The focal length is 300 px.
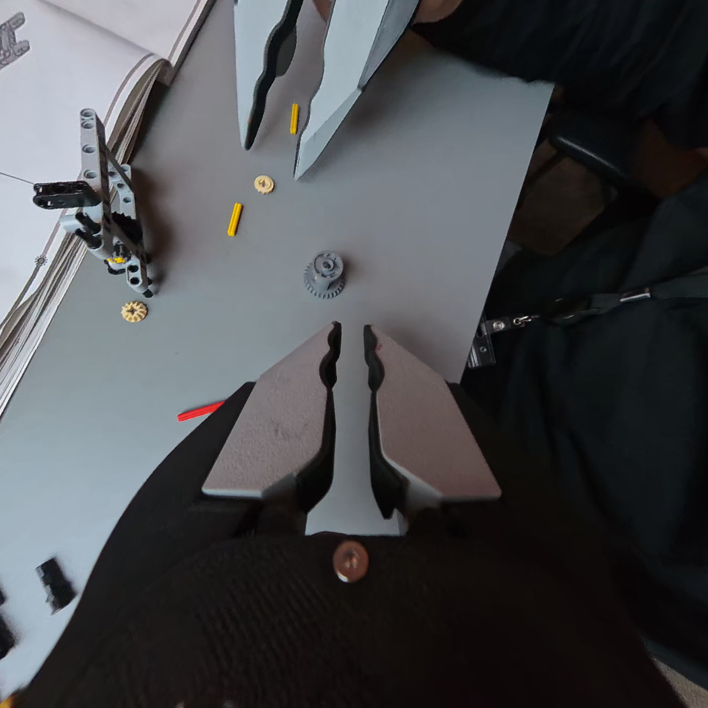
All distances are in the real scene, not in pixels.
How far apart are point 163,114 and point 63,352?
0.171m

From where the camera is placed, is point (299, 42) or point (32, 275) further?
point (299, 42)

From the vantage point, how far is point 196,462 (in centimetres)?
7.0

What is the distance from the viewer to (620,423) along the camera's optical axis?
0.199 metres

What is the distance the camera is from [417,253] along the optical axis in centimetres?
23.0

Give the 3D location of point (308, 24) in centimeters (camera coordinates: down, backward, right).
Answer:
(-26.7, -24.1, -3.7)

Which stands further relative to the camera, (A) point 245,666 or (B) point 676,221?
(B) point 676,221

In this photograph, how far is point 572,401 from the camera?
0.221 metres

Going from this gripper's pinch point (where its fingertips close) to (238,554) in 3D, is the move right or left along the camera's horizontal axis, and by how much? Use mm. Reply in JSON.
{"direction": "left", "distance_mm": 19}

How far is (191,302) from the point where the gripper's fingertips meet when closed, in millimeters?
110

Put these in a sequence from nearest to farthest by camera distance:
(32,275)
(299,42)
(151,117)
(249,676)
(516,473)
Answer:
(249,676), (516,473), (32,275), (151,117), (299,42)

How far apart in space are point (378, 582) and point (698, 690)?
1673mm

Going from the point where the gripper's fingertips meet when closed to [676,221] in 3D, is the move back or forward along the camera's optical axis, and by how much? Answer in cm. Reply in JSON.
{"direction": "forward", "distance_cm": 6.9}

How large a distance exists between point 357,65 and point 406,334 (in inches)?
6.26

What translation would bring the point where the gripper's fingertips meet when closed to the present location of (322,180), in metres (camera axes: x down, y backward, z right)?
(-0.115, -0.070, -0.023)

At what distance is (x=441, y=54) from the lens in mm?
267

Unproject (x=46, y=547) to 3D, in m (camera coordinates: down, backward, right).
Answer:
(0.099, -0.153, -0.158)

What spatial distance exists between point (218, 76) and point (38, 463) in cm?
27.6

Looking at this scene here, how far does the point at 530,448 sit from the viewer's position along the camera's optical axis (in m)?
0.238

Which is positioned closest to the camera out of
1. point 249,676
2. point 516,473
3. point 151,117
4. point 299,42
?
point 249,676

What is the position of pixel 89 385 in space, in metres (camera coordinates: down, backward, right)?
(0.018, -0.169, -0.151)

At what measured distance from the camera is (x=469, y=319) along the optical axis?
0.230m

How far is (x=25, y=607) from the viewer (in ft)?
0.483

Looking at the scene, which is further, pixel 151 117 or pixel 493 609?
pixel 151 117

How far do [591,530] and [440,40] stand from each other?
1.331 ft

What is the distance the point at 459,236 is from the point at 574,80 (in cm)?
20.8

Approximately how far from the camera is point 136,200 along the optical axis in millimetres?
187
